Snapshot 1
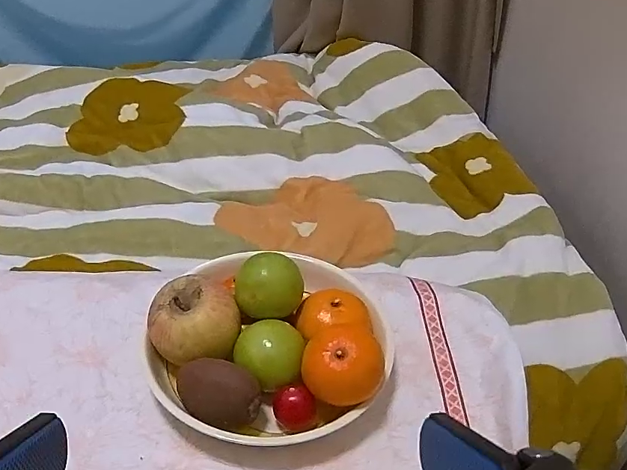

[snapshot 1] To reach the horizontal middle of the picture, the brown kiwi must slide right.
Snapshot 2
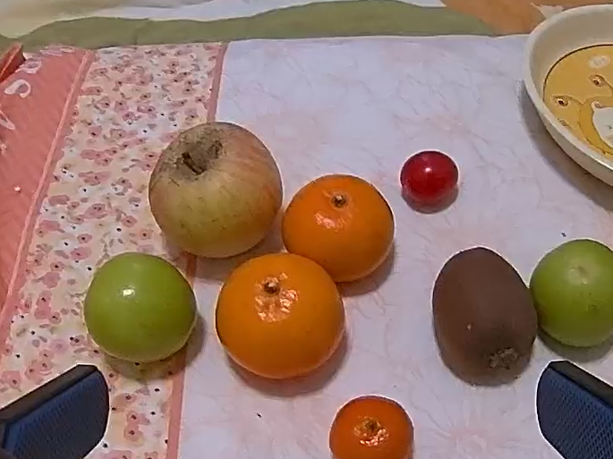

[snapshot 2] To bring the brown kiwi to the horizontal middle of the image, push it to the left.
